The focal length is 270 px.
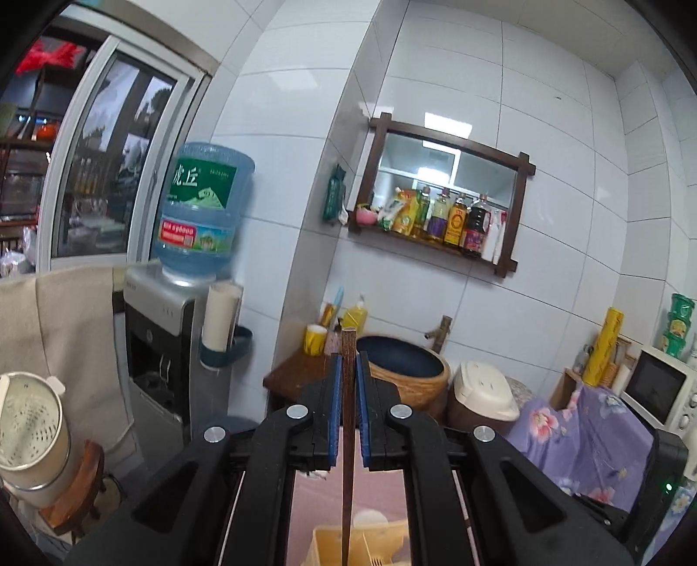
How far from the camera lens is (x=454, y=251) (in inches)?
38.09

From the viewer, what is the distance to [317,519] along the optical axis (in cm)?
35.2

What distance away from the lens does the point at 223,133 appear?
81.0 cm

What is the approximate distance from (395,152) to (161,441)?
1515 millimetres

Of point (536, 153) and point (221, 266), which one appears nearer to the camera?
point (221, 266)

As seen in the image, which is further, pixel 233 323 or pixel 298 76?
pixel 298 76

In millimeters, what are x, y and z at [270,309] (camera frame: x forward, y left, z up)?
(835, 253, -55)

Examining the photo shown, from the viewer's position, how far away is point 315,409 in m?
0.084

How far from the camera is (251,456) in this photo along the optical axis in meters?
0.058

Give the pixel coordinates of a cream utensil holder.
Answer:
[375,544]

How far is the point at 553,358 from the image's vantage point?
989 millimetres

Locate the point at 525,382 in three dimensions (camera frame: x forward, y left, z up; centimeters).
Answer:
(103.8, -85.2, -43.7)

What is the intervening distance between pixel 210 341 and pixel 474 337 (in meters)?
1.023

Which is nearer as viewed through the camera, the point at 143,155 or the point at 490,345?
the point at 143,155

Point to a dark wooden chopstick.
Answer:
(347, 440)

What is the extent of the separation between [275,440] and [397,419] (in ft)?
0.126

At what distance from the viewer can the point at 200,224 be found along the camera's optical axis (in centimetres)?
62.3

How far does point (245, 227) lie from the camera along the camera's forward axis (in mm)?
821

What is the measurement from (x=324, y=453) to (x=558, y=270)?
131.0cm
